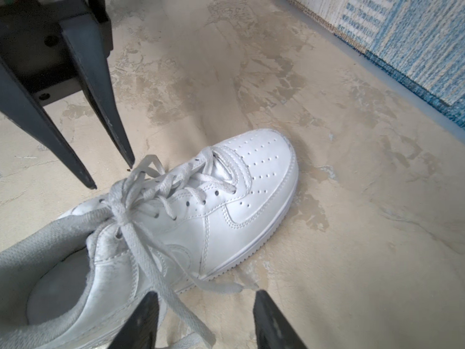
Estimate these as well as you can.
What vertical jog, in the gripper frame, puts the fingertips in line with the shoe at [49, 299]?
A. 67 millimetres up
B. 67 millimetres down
B. 67 millimetres down

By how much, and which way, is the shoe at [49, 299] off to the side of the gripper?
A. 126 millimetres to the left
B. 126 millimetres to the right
A. 126 millimetres to the left

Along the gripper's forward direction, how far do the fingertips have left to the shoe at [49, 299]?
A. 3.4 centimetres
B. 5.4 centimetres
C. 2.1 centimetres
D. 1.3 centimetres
B. 5.4 centimetres

